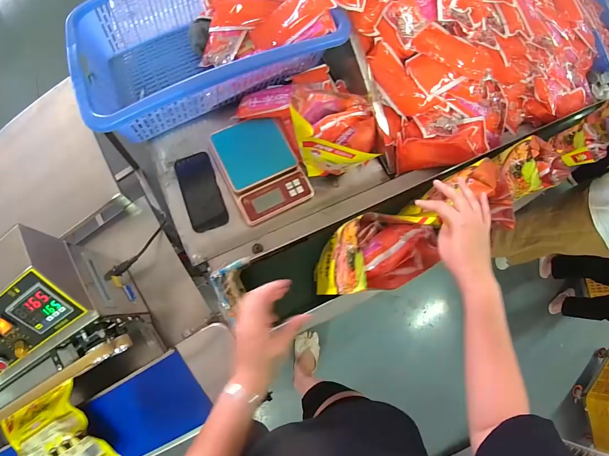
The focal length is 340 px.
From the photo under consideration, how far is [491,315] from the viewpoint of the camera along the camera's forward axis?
14.82 inches

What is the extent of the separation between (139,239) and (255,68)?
0.47 metres

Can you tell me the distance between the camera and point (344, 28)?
0.64m

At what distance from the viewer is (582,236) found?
841mm

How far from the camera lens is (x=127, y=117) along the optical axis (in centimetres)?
54.2

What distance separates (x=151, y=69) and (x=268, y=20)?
32.4cm

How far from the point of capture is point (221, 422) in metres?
0.37

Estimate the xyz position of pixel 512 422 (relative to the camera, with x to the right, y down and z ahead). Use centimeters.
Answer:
(24.3, 22.1, 29.4)

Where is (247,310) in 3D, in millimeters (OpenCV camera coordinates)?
(-72, 104, 419)

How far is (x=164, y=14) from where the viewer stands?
2.368ft

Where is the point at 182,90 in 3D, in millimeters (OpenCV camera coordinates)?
(-226, -258, 574)

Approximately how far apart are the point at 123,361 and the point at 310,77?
0.76 meters

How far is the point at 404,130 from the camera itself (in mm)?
777

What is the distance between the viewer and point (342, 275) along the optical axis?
558 millimetres

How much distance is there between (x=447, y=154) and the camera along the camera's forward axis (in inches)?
28.53

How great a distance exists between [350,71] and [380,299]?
35.51 inches

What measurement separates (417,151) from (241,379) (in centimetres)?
59.4
